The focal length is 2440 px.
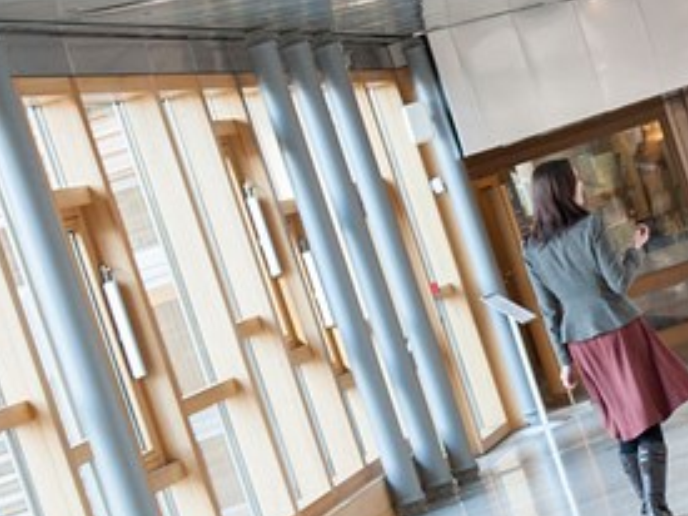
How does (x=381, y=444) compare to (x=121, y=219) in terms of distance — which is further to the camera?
(x=381, y=444)

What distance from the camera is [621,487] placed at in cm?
1250

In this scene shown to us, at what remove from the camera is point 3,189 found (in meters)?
11.3

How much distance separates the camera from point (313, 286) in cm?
1613

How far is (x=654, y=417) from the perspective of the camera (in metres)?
9.38

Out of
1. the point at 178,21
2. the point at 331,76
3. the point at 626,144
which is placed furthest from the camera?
the point at 626,144

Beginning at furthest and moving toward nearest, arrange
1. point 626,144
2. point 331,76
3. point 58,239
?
point 626,144
point 331,76
point 58,239

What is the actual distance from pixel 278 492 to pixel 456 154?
7.23m

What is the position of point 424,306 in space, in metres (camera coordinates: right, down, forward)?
(0.55, 0.34, 16.81)

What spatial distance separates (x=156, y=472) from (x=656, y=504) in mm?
3479

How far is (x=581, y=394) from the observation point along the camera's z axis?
22.8 metres

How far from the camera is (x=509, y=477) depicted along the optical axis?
1572cm

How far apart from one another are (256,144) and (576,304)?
6450 millimetres

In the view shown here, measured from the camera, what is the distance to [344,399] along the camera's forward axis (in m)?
15.6

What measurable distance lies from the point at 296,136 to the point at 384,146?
444 cm

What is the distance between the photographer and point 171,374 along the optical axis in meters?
12.6

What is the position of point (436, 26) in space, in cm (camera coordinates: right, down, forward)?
(75, -187, 1976)

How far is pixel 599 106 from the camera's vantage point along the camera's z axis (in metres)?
22.0

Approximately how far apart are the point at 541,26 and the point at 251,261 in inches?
297

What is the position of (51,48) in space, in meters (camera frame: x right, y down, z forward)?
(-1.47, -1.05, 12.55)

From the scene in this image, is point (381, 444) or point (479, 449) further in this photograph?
point (479, 449)

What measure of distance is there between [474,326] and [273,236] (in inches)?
182

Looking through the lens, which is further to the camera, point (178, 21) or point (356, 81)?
point (356, 81)
